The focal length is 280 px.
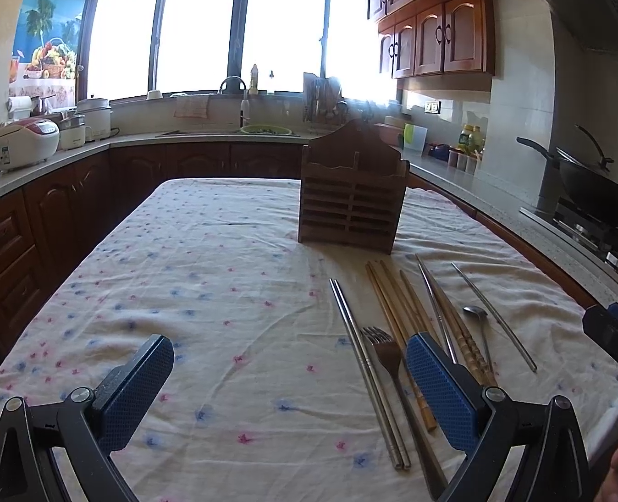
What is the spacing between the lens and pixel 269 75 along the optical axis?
175.0cm

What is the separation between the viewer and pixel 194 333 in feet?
0.740

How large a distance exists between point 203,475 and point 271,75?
84.44 inches

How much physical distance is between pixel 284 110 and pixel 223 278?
178.2 centimetres

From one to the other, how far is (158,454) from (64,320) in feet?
0.593

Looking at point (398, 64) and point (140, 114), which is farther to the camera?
point (140, 114)

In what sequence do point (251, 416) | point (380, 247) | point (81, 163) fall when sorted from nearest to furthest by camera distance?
point (251, 416) → point (380, 247) → point (81, 163)

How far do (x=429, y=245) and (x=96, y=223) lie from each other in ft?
4.910

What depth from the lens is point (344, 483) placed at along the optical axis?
127mm

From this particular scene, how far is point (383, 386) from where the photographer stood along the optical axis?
7.88 inches

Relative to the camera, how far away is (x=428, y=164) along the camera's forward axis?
1.090 metres

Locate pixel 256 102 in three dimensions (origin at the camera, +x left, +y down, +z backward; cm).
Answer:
(34.7, -102.2, -172.4)

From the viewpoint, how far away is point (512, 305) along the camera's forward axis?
308mm

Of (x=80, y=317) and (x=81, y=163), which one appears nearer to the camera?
(x=80, y=317)

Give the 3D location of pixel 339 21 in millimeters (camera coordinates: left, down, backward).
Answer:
(-278, -1805, -1686)

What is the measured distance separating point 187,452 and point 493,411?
0.167m

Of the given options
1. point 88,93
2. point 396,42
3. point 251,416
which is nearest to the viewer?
point 251,416

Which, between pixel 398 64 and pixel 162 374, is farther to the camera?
pixel 398 64

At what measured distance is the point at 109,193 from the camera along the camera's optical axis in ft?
4.210

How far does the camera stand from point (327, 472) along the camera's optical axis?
0.134 m

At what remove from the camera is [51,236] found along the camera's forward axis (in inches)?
31.17

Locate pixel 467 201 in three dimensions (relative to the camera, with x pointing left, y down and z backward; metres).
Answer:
(-0.439, -0.135, -0.687)

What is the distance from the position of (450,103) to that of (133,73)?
2305 mm
